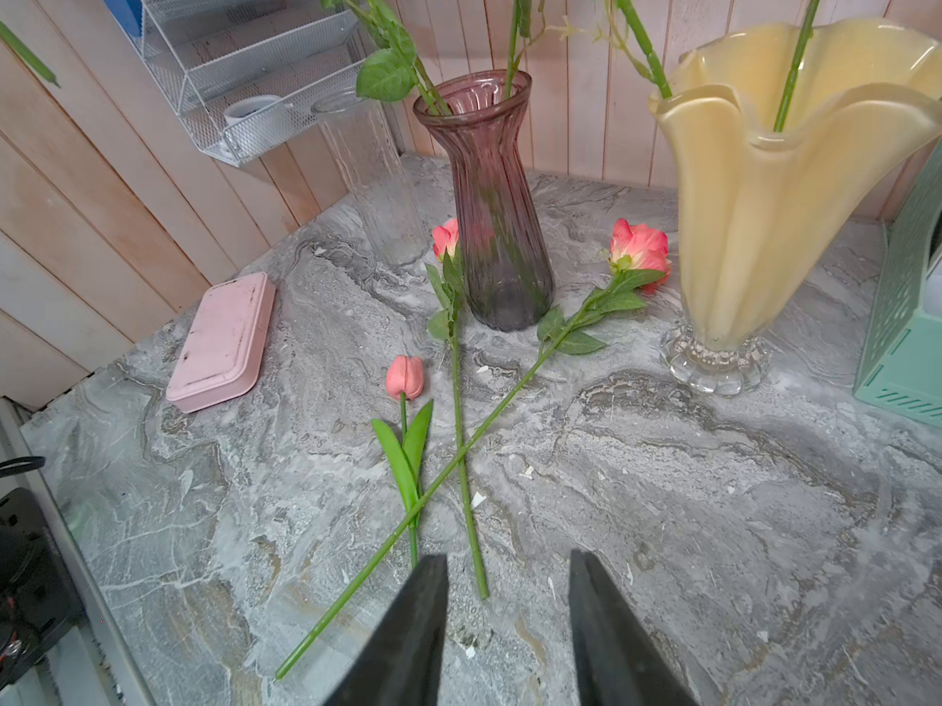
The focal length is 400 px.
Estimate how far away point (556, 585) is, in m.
0.28
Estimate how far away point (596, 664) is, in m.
0.07
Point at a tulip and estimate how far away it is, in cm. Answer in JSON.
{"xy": [407, 376], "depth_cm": 39.3}
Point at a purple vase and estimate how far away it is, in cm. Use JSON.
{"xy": [494, 200], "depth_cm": 35.7}
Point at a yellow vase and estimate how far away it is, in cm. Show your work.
Position in the image: (765, 200)
Opposite edges: (684, 56), (848, 217)
Span in the image = √((848 - 684)² + (217 - 56)²) = 230 px
True span ≈ 12.7 cm
Distance = focal length × true span / span in the image = 400 × 12.7 / 230 = 22.1 cm
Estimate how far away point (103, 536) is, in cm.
37.0
